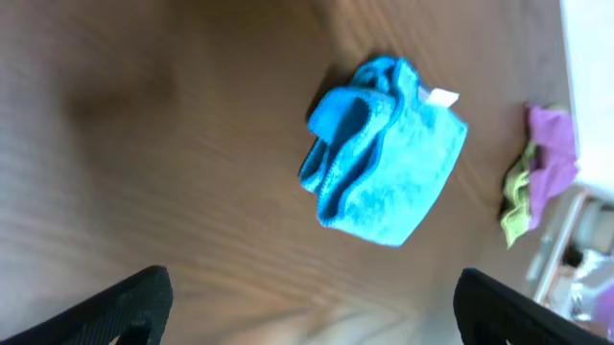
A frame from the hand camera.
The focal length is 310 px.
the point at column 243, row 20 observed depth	17.0 centimetres
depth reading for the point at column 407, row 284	38.5 centimetres
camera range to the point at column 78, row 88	13.2 centimetres
